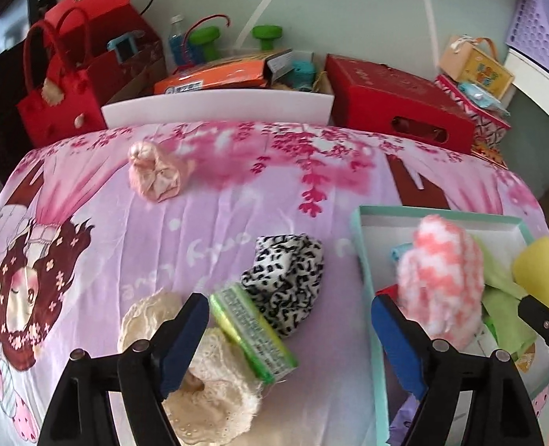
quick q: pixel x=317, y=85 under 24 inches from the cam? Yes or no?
yes
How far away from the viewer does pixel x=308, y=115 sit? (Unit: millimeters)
It's about 356 millimeters away.
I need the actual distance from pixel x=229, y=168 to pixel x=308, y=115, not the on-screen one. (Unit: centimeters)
It's about 17.2 centimeters.
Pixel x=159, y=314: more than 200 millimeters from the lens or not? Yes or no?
no
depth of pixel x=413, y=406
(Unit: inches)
The camera is 4.1 inches from pixel x=413, y=406.
